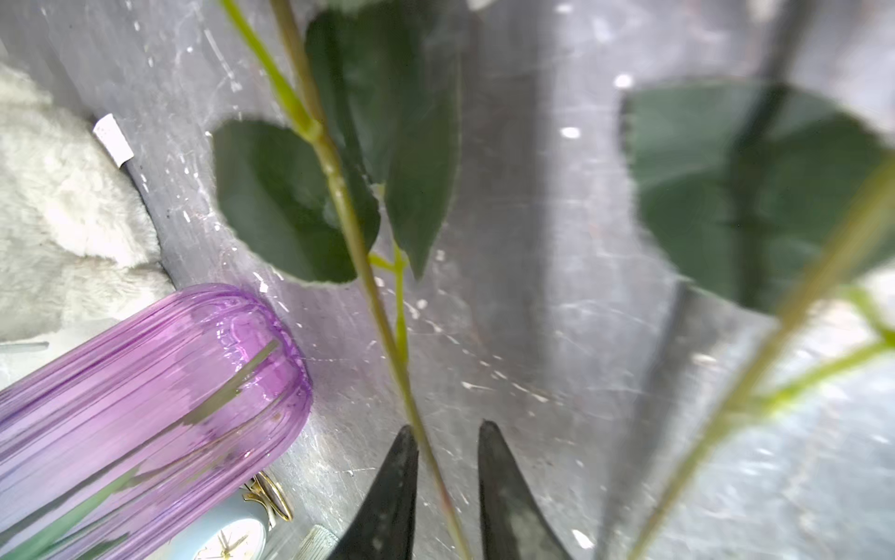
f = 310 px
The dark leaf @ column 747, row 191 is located 9 cm from the end effector's fingertips.
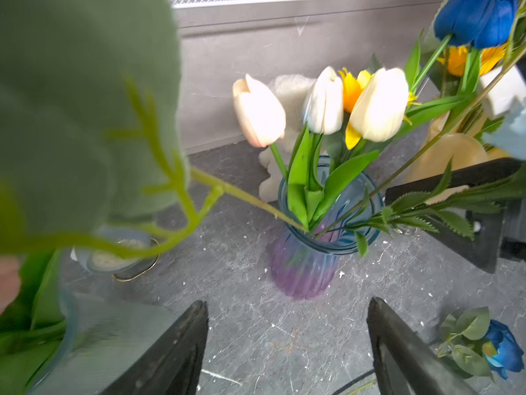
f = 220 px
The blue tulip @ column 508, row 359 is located 39 cm from the end effector's fingertips.
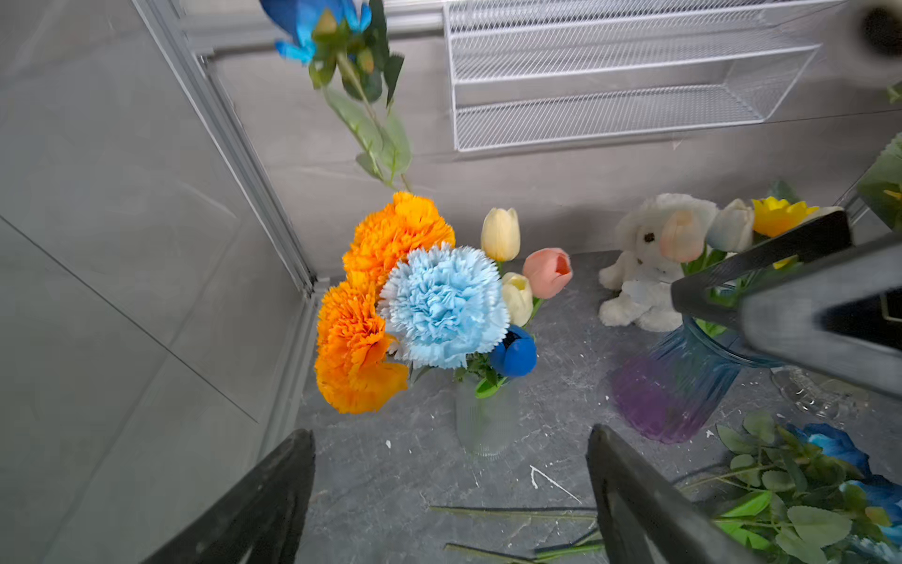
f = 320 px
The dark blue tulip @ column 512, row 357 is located 12 cm from the end effector's fingertips.
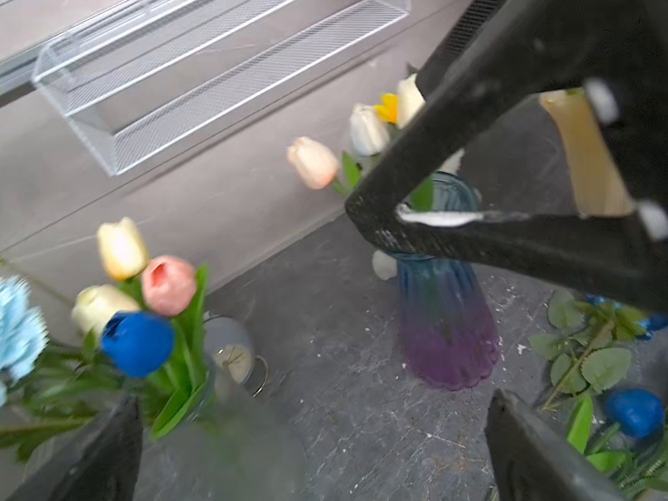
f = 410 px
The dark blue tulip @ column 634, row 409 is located 41 cm from the end effector's fingertips.
